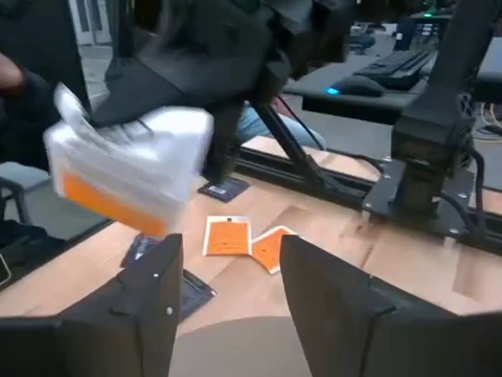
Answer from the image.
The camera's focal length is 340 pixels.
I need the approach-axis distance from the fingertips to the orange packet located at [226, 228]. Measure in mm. 347 millimeters
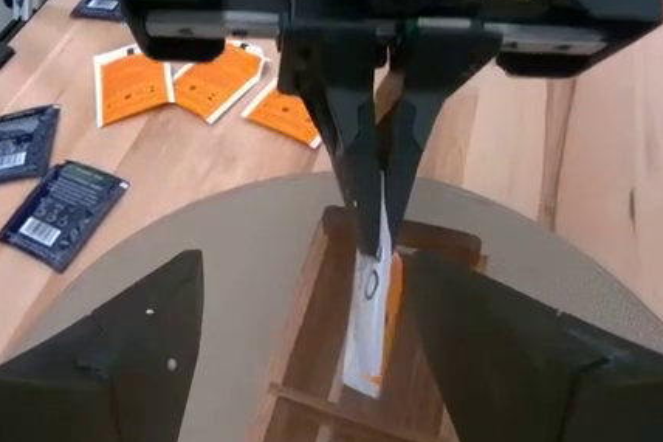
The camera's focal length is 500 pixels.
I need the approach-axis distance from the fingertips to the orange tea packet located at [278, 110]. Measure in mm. 268 millimeters
